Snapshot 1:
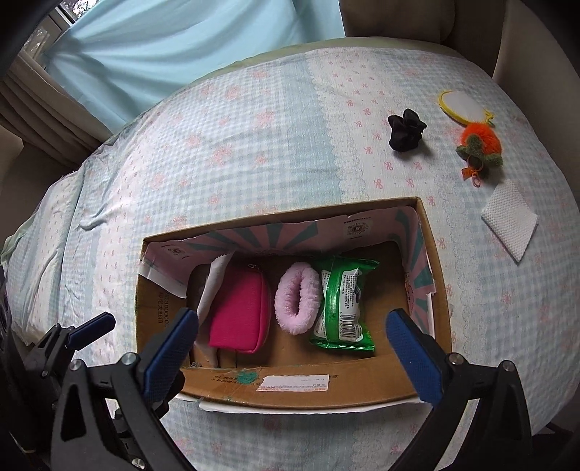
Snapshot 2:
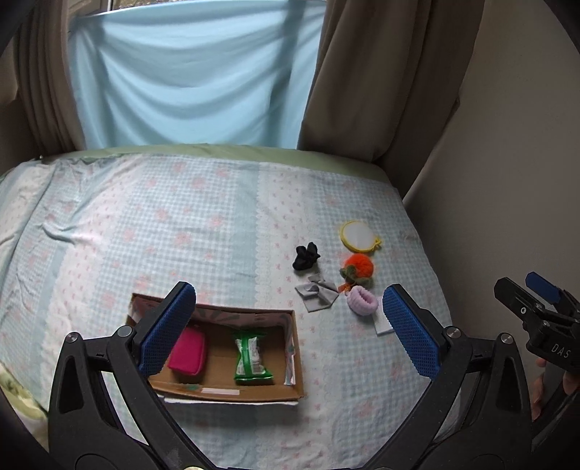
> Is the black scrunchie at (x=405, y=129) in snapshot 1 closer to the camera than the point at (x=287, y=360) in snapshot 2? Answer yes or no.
Yes.
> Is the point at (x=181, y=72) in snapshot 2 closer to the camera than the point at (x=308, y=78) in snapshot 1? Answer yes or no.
No.
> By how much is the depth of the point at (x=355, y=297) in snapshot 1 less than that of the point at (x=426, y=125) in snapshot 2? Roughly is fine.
51 cm.
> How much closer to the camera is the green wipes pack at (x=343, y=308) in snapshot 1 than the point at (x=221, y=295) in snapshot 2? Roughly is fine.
26 cm.
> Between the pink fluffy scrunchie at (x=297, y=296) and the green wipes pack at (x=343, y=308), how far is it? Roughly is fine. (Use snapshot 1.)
5 cm.
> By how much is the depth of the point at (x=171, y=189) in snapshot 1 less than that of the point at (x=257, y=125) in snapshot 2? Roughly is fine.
61 cm.
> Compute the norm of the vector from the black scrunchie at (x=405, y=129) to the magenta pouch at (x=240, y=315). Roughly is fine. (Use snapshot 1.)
34 cm.
